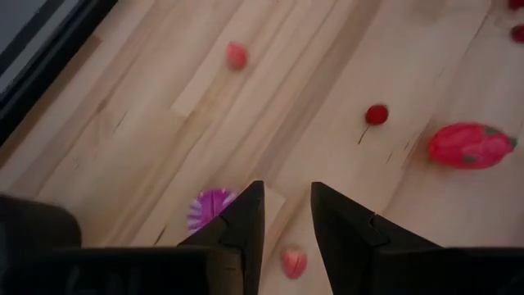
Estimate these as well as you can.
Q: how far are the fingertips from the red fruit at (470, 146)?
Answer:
227 mm
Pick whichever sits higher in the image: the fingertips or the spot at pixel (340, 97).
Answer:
the spot at pixel (340, 97)
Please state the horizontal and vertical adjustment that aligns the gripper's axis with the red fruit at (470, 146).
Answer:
181 mm right; 25 mm down
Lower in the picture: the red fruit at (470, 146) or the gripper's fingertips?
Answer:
the gripper's fingertips
